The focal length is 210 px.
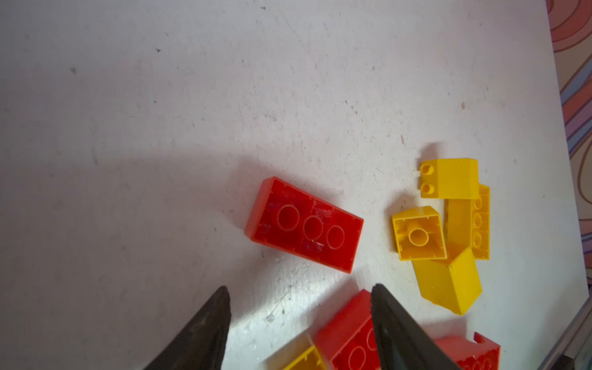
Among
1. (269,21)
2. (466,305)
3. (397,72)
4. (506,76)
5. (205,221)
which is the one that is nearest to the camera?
(205,221)

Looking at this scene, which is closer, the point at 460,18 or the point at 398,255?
the point at 398,255

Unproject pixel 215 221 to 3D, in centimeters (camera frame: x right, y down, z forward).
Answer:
(-4.6, 2.1, 11.5)

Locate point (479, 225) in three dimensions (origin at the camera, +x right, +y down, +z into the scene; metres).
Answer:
(0.168, 0.038, 0.191)

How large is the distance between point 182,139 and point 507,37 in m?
0.428

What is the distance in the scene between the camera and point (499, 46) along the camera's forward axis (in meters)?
0.274

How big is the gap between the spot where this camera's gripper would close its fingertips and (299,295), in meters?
0.044

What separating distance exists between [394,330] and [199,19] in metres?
0.167

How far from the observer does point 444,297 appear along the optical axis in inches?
6.43

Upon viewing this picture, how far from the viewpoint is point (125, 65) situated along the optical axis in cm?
10.1

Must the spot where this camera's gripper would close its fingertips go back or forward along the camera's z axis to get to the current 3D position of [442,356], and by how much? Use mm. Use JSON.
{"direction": "back", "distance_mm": 35}

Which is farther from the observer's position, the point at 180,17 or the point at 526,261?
the point at 526,261

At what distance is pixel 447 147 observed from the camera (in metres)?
0.211

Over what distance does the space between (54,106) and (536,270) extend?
495mm

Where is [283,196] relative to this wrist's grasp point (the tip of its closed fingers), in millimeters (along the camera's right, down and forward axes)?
(-7, -43, 17)

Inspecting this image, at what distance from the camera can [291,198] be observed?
0.114 metres

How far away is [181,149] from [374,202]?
0.138 meters

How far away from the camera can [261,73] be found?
0.130 metres

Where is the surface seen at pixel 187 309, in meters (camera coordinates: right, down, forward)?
(-0.057, 0.061, 0.107)

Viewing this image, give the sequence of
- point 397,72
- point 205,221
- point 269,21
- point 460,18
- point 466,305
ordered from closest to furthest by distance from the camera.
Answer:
point 205,221 → point 269,21 → point 466,305 → point 397,72 → point 460,18

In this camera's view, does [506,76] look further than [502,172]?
Yes

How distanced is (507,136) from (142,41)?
0.388 meters

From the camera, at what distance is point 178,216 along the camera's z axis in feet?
0.352

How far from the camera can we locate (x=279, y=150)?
0.133m

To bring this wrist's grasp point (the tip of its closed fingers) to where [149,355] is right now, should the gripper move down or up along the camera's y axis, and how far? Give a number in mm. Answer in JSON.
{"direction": "down", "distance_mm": 27}

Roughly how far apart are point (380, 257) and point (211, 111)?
155 millimetres

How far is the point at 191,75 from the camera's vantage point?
113mm
